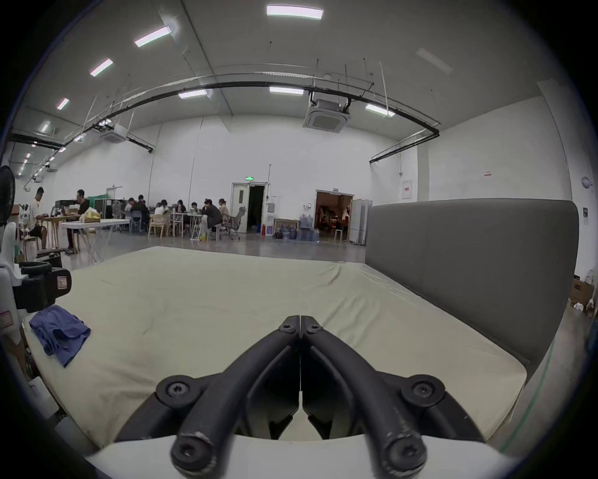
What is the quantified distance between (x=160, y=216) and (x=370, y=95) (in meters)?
7.400

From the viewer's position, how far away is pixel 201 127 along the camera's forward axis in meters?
6.164

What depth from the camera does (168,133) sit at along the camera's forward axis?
5.954 meters

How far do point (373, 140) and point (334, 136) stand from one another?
1961 mm

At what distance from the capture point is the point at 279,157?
683.3cm

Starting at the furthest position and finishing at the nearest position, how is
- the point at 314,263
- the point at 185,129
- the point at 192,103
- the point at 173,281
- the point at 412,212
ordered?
the point at 185,129, the point at 192,103, the point at 314,263, the point at 412,212, the point at 173,281

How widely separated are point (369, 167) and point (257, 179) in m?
5.016

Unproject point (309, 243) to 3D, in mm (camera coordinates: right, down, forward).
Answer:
(369, 119, 6213)

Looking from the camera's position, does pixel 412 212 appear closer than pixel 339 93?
Yes

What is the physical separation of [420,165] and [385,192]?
2.162 m

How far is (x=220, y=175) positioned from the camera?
21.754ft

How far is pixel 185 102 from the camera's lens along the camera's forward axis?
15.350ft

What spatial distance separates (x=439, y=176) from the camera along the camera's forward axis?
18.614ft

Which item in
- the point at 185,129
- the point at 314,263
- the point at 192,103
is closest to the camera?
the point at 314,263

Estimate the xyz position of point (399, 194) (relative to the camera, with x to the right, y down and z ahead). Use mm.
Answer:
(4909, -2224, 7590)

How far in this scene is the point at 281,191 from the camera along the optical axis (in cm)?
703.2

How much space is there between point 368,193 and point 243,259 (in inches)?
294.09

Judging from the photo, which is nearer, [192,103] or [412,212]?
[412,212]

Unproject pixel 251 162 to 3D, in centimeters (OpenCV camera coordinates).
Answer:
(-194.8, -320.9, 671.9)

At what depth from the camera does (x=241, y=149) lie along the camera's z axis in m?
6.586

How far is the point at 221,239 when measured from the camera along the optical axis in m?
5.095

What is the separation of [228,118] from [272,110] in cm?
189.8

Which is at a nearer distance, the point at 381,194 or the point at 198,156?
the point at 198,156
